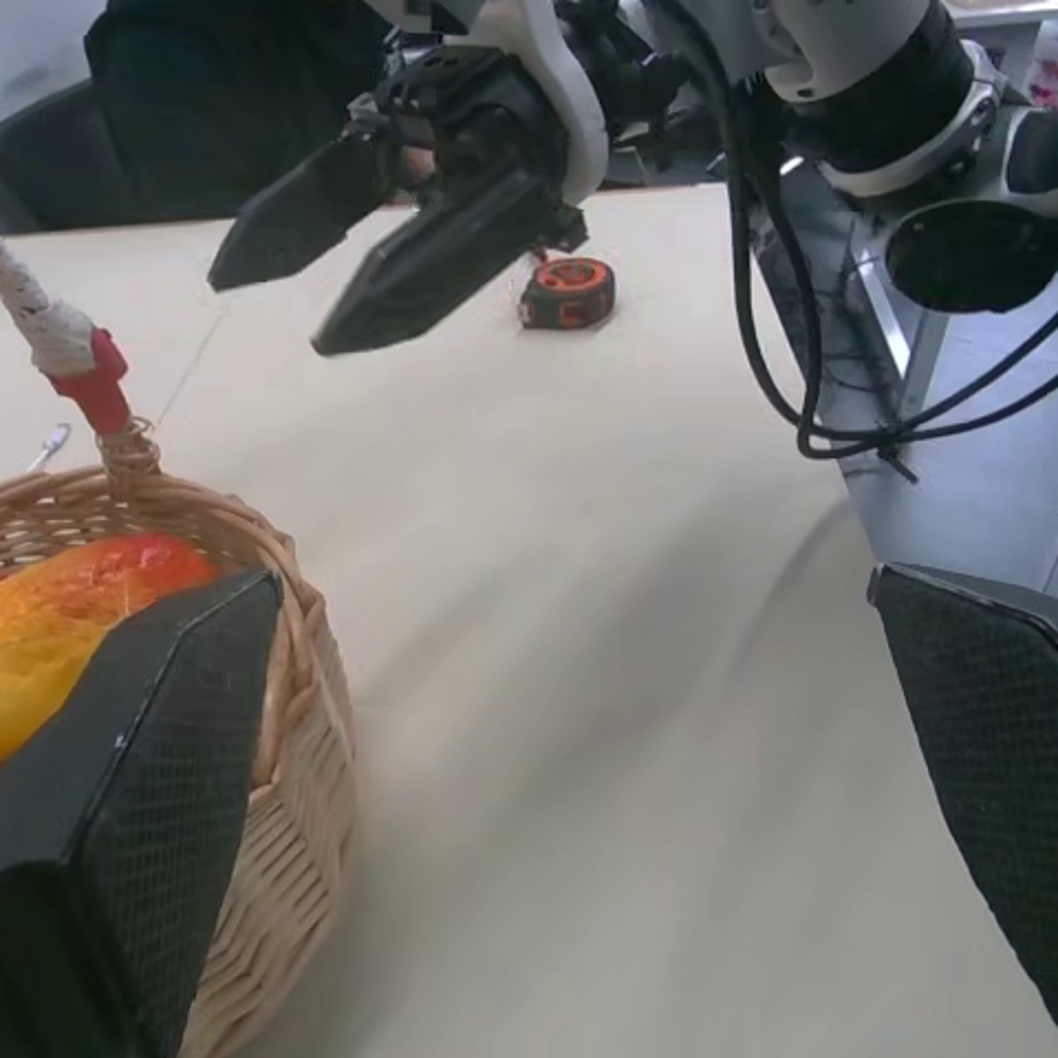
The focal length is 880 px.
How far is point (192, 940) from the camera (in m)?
0.07
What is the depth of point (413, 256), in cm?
21.8
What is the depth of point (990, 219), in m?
0.31
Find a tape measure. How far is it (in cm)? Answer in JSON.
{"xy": [565, 289], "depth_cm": 54.3}
